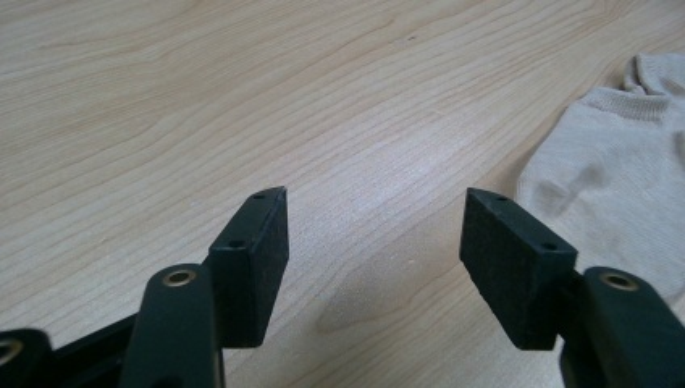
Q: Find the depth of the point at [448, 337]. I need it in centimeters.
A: About 12.6 cm from the camera.
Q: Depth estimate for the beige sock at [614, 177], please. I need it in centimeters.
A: I'd say 16.3 cm.
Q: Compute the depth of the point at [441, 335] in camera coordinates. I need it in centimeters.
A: Estimated at 12.6 cm.
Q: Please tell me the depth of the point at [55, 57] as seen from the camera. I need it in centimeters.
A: I'd say 20.1 cm.
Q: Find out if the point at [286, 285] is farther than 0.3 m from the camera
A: No
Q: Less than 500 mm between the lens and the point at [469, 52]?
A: Yes
